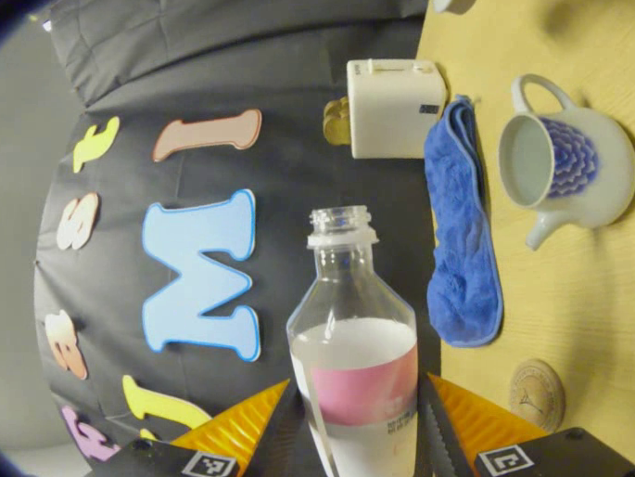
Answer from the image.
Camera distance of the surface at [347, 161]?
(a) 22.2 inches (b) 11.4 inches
(a) 22.2 inches

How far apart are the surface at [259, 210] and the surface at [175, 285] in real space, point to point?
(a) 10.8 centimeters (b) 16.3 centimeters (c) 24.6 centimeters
(c) 24.6 centimeters

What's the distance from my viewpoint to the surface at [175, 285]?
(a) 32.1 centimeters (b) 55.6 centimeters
(b) 55.6 centimeters

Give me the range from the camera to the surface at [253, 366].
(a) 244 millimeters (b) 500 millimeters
(b) 500 millimeters

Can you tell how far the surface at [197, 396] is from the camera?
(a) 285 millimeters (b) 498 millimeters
(b) 498 millimeters

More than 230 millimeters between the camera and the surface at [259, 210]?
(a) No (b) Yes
(b) Yes

